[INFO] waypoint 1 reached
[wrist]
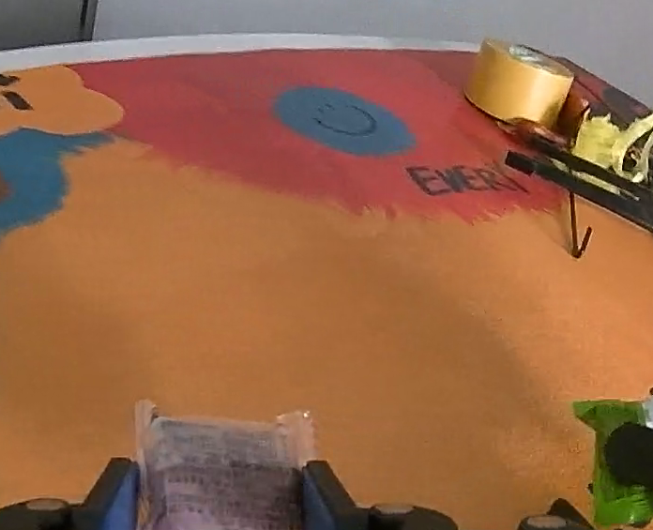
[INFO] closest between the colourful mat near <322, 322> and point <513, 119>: the colourful mat near <322, 322>
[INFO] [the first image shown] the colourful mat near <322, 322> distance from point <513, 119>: 317 millimetres
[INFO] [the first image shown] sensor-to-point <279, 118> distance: 412 millimetres
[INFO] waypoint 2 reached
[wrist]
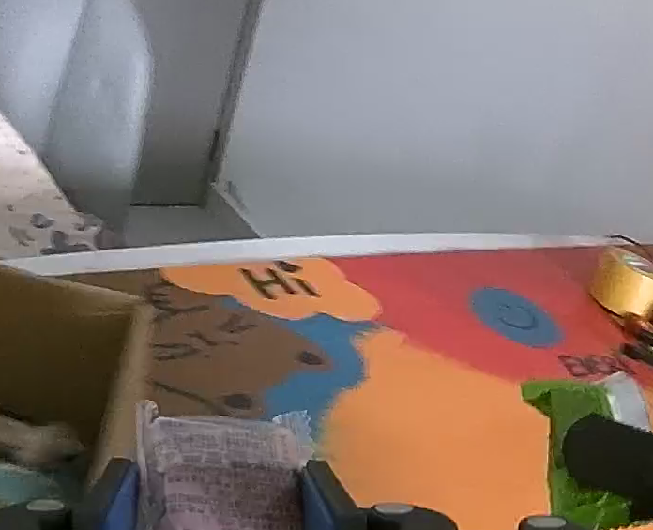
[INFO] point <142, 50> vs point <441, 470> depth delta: 546 millimetres
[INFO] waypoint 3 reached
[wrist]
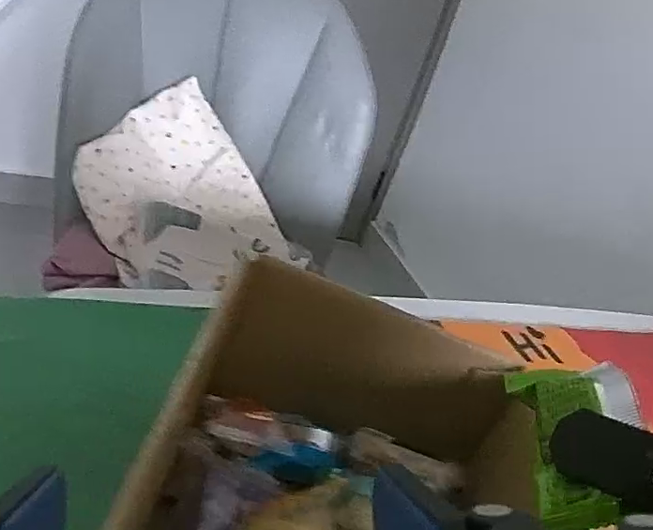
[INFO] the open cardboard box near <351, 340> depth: 336 millimetres
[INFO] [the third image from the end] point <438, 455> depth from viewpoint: 237 millimetres
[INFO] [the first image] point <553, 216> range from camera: 421 millimetres
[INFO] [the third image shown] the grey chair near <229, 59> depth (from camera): 1017 millimetres
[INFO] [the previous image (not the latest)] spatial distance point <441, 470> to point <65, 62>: 816 millimetres
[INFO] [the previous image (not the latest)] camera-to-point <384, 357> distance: 486 millimetres
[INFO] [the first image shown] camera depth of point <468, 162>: 442 millimetres
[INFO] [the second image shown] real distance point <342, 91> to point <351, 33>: 148 millimetres
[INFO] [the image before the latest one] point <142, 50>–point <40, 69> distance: 154 millimetres
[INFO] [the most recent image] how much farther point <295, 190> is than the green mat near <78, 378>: 708 millimetres
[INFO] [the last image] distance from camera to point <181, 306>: 453 millimetres
